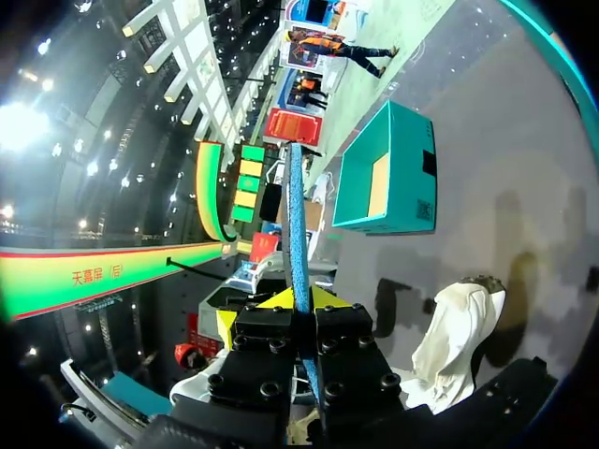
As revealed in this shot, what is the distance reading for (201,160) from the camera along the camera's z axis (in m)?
6.68

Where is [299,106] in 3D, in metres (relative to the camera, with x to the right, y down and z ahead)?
(-0.154, -4.192, 6.818)

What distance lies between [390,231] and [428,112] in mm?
365

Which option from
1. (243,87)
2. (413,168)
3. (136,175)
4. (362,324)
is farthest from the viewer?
(243,87)

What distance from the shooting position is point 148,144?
4410 millimetres

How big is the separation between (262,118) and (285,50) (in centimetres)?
323.1

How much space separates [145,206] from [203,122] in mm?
3830

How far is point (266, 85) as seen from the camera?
7.48 m

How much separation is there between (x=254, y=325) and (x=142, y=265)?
23.074ft

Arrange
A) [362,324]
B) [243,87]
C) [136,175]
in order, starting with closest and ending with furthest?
[362,324] → [136,175] → [243,87]

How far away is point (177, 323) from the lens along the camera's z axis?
5.69 metres

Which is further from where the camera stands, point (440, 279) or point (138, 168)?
point (138, 168)

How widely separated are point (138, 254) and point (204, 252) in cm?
303.6

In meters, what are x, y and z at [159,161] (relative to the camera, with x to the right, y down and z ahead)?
(-4.730, -1.771, 5.083)

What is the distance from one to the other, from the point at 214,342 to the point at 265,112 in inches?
363.45

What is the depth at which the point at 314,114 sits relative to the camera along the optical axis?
6795 millimetres

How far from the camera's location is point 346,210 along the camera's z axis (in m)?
0.73

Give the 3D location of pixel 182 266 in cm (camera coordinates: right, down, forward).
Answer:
(-450.7, 189.4, 625.0)

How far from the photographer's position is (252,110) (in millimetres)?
7684

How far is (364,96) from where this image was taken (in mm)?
3029

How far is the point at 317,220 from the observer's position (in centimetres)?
511.0
